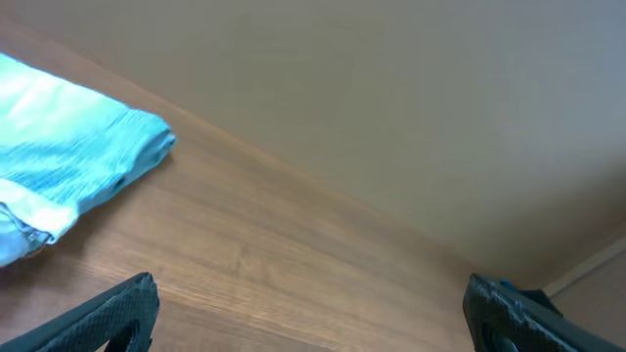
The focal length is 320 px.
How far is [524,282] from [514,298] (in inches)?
41.92

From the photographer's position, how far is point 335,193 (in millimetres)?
678

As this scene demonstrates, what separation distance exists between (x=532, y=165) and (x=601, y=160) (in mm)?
160

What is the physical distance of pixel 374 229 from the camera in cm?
64.5

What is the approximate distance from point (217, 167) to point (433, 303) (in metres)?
0.433

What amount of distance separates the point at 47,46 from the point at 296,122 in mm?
406

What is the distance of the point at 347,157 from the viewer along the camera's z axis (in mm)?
659

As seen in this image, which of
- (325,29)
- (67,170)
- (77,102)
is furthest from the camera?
(325,29)

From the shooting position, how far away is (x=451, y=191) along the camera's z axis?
0.725 metres

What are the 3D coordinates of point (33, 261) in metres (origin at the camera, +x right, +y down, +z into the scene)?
(-0.210, 0.064, 0.236)

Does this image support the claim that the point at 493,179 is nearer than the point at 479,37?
No

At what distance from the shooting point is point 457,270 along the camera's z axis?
744mm

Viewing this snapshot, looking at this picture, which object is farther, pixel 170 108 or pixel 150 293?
pixel 170 108

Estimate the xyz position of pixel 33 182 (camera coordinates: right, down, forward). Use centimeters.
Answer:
(-22.2, 0.4, 24.8)

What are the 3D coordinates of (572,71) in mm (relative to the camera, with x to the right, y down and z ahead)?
(489, -199, 594)

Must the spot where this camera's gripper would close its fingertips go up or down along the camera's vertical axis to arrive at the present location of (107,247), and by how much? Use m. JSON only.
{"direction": "down", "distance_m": 0.029}

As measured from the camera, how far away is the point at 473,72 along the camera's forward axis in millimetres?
582

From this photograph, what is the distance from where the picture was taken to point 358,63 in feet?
1.832

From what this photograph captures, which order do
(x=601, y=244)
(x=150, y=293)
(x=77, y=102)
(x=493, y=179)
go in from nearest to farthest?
(x=150, y=293) → (x=77, y=102) → (x=493, y=179) → (x=601, y=244)

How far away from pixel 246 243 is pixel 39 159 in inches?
8.61

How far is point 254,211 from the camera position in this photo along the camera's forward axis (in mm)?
454

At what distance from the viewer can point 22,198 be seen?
0.712 ft

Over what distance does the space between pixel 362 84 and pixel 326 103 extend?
7.4 centimetres

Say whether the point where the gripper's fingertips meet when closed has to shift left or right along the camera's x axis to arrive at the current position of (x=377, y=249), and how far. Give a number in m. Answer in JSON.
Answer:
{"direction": "right", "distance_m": 0.117}

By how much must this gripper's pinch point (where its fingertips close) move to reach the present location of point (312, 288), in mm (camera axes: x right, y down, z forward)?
(-1, 106, 301)

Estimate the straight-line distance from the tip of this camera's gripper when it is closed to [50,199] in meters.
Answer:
0.253

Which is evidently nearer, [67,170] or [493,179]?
[67,170]
